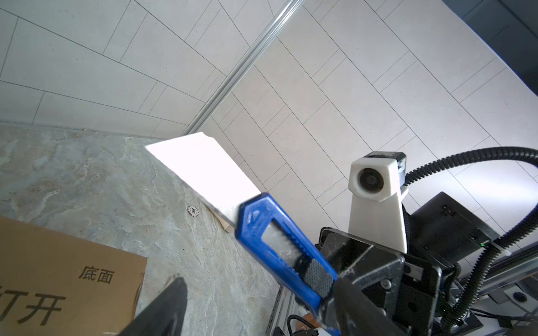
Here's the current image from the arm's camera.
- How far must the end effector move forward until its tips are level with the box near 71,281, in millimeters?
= 51
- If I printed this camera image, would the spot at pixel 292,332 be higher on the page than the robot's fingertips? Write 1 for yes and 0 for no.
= 0
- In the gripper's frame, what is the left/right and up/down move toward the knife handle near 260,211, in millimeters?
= right by 1 / up by 35
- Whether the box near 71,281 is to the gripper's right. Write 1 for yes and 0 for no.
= 0
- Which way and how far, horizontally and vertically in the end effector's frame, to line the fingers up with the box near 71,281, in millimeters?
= left by 167 / down by 63
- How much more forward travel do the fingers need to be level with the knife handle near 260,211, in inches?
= 0.4
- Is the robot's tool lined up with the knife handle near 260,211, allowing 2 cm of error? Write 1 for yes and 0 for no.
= 0
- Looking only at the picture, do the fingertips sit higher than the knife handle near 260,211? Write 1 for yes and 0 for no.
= 0
